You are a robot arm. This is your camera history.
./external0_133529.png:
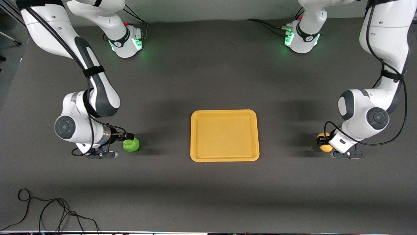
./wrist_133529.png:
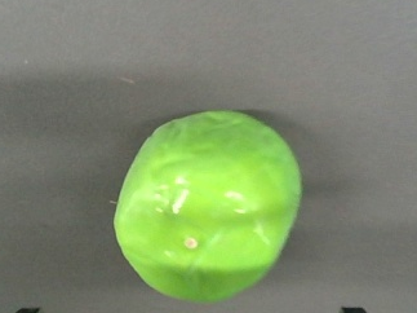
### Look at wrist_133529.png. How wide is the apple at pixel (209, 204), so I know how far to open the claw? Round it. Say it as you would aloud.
seven centimetres

